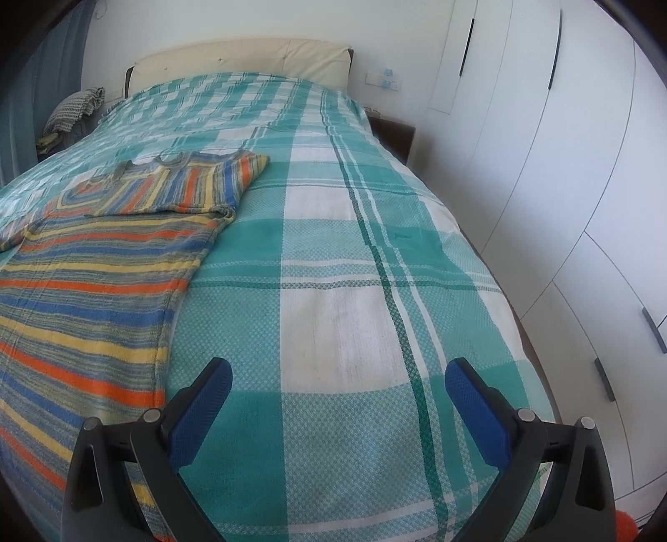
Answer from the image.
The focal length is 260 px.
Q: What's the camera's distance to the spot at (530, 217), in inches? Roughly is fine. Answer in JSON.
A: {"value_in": 29}
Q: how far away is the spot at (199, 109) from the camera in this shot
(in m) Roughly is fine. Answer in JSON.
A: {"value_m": 0.90}
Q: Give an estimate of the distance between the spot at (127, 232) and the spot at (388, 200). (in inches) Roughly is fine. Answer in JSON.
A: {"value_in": 12}
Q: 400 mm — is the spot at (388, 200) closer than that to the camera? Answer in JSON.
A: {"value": true}
